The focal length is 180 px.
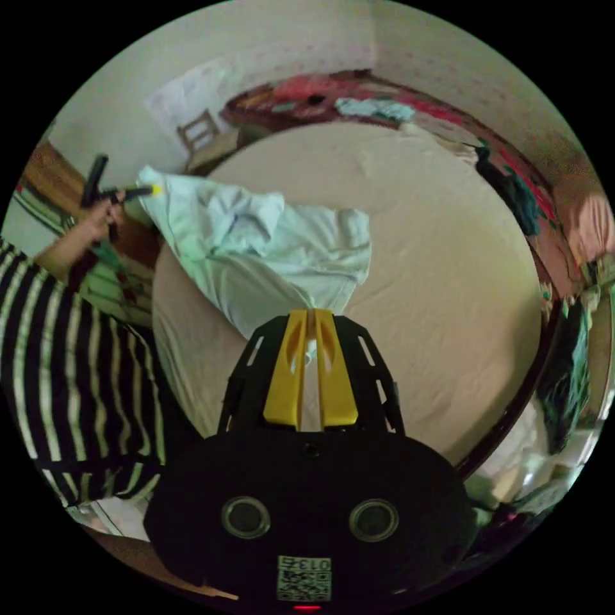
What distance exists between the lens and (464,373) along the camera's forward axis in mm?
249

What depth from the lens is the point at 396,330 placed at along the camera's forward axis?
285 mm

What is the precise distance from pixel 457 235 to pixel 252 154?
2.205 ft

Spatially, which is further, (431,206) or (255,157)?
(255,157)

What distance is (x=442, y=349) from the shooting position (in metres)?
0.266

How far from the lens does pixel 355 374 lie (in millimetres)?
74

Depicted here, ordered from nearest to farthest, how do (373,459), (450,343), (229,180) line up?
(373,459) → (450,343) → (229,180)

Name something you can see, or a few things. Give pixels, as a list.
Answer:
- t-shirt [269,250]

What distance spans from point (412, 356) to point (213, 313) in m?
0.393

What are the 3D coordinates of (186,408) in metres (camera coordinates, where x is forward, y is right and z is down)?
(0.314, -0.277, 0.214)

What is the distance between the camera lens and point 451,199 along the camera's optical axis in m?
0.326

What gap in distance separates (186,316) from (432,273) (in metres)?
0.534

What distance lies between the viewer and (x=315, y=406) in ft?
0.930

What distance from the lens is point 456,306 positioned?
0.907 feet

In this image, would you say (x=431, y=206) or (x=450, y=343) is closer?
(x=450, y=343)

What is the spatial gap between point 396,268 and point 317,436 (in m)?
0.326

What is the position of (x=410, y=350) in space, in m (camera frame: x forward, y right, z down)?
(0.275, 0.173, 0.064)

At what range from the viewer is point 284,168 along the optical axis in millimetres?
412
